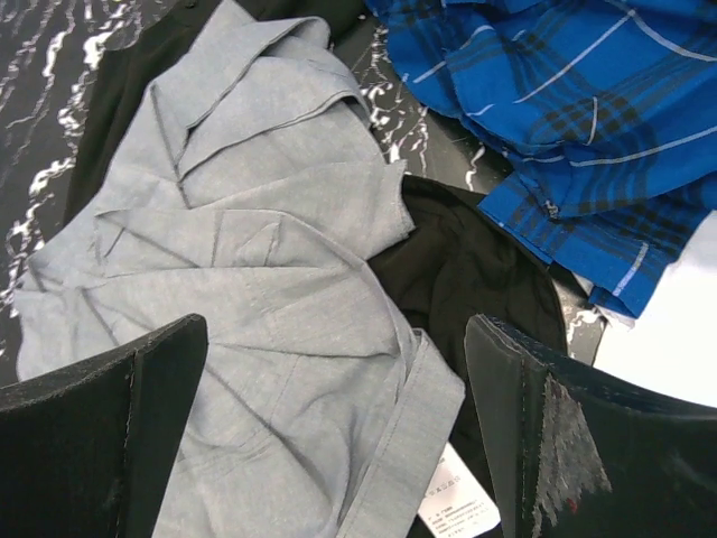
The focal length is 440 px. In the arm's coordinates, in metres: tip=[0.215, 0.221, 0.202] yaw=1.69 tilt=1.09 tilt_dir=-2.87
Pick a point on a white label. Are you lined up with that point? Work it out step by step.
White label: pixel (456, 509)
Spot straight below the gripper: (402, 339)
Gap right in the image ≈ 0.028 m
Gap up in the image ≈ -0.109 m
Image right, in the arm's axes = (cos(yaw), sin(yaw)) = (cos(1.69), sin(1.69)) = (-0.119, 0.993)
Image up, in the arm's axes = (-sin(yaw), cos(yaw)) = (-0.993, -0.119)
Move = gap right × image right + gap up × image up = 0.028 × (-0.119, 0.993) + (-0.109) × (-0.993, -0.119) = (0.105, 0.041) m
New position = tip + move = (0.215, 0.221) + (0.105, 0.041) = (0.320, 0.262) m
Length of the move = √(0.105² + 0.041²) = 0.113 m
Lined up (within 0.02 m)? 0.113 ≥ 0.02, so no
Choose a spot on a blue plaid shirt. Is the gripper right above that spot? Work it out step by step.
Blue plaid shirt: pixel (594, 92)
Spot straight below the gripper: (402, 339)
Gap right in the image ≈ 0.127 m
Gap up in the image ≈ 0.151 m
Image right, in the arm's axes = (cos(yaw), sin(yaw)) = (cos(1.69), sin(1.69)) = (-0.119, 0.993)
Image up, in the arm's axes = (-sin(yaw), cos(yaw)) = (-0.993, -0.119)
Move = gap right × image right + gap up × image up = 0.127 × (-0.119, 0.993) + 0.151 × (-0.993, -0.119) = (-0.165, 0.108) m
New position = tip + move = (0.215, 0.221) + (-0.165, 0.108) = (0.050, 0.329) m
Length of the move = √((-0.165)² + 0.108²) = 0.197 m
Lined up (within 0.02 m)? 0.197 ≥ 0.02, so no
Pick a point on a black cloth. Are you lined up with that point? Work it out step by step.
Black cloth: pixel (459, 268)
Spot straight below the gripper: (402, 339)
Gap right in the image ≈ 0.037 m
Gap up in the image ≈ 0.049 m
Image right, in the arm's axes = (cos(yaw), sin(yaw)) = (cos(1.69), sin(1.69)) = (-0.119, 0.993)
Image up, in the arm's axes = (-sin(yaw), cos(yaw)) = (-0.993, -0.119)
Move = gap right × image right + gap up × image up = 0.037 × (-0.119, 0.993) + 0.049 × (-0.993, -0.119) = (-0.053, 0.031) m
New position = tip + move = (0.215, 0.221) + (-0.053, 0.031) = (0.162, 0.252) m
Length of the move = √((-0.053)² + 0.031²) = 0.061 m
Lined up (within 0.02 m)? 0.061 ≥ 0.02, so no
